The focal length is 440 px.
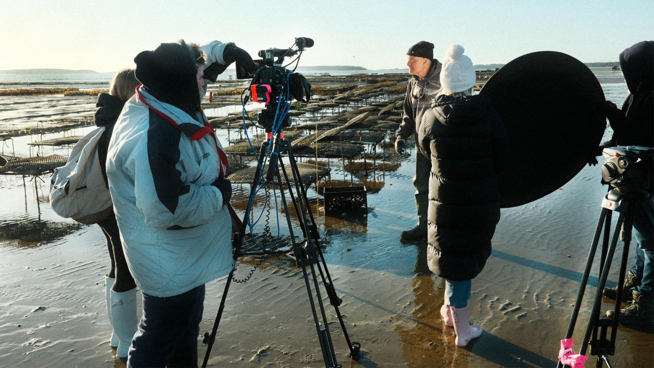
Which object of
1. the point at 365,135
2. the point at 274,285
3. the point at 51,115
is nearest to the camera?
the point at 274,285

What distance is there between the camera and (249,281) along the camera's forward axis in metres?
4.34

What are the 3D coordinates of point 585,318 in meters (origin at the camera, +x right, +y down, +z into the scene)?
(2.00, 1.04, 3.43)

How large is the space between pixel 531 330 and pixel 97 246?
481cm

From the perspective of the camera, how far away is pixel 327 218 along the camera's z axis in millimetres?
6316

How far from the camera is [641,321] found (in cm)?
328

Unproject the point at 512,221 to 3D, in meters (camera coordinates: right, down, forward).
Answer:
(2.44, 0.50, 5.83)

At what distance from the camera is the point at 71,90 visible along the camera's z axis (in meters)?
47.7

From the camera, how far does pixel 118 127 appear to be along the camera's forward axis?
2080 millimetres

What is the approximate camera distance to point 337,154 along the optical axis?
26.7ft

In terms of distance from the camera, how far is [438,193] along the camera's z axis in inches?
114

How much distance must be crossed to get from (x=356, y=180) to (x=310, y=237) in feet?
20.2

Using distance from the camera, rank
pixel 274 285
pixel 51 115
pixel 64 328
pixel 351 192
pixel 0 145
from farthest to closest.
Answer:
1. pixel 51 115
2. pixel 0 145
3. pixel 351 192
4. pixel 274 285
5. pixel 64 328

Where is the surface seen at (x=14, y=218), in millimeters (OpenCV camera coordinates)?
(-4705, 526, 6668)

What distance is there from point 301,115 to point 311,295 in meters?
18.0

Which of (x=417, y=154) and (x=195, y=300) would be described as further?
(x=417, y=154)

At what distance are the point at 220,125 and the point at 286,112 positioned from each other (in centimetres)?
1130

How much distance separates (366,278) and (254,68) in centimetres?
243

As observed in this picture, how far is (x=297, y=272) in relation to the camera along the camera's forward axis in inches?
177

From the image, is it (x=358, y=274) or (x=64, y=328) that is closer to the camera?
(x=64, y=328)

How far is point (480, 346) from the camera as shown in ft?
10.2

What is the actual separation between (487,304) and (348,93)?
23.1m

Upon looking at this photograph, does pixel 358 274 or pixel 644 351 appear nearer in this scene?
pixel 644 351
